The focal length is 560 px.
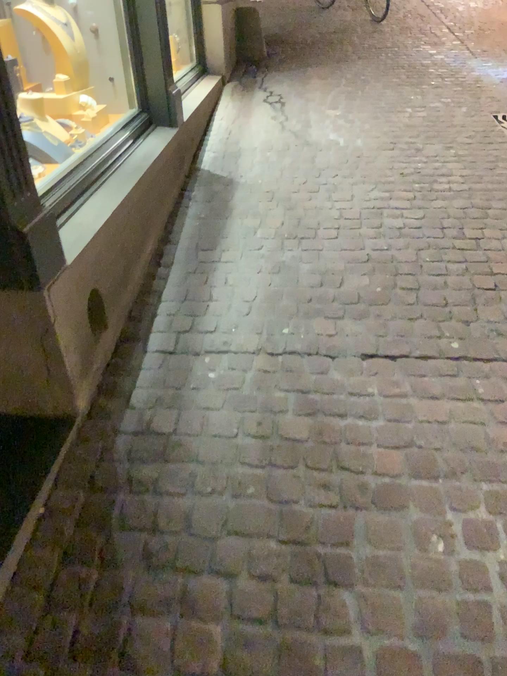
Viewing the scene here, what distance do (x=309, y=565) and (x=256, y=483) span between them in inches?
10.9

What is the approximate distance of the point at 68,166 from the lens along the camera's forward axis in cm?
228

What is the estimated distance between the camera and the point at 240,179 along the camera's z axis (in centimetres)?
325

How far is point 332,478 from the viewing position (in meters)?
1.56

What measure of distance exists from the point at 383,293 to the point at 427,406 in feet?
2.11

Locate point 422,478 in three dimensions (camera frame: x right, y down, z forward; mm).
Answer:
(466, 403, 1542)

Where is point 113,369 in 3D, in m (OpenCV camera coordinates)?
(-0.49, 0.14, 2.00)

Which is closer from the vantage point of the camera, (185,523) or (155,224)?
(185,523)

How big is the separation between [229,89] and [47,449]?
3.99 m

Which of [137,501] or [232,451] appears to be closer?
[137,501]

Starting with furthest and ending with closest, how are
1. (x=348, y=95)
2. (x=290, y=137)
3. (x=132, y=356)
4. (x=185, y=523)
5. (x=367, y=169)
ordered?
(x=348, y=95) > (x=290, y=137) > (x=367, y=169) > (x=132, y=356) > (x=185, y=523)

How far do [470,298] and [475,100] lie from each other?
9.17ft

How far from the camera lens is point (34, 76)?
307cm

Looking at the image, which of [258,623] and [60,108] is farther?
[60,108]

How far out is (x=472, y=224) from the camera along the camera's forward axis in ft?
8.81

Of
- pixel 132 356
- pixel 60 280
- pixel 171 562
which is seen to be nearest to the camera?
pixel 171 562

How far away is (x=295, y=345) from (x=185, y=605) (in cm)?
99

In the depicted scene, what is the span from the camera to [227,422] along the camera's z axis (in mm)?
1753

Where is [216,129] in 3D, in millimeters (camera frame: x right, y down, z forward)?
(-253, -1421, 3977)

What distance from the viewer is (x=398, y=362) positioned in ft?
6.38

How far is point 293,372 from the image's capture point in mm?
1923

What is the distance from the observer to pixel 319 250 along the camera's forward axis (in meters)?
2.56

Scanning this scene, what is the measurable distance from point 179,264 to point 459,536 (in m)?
1.63
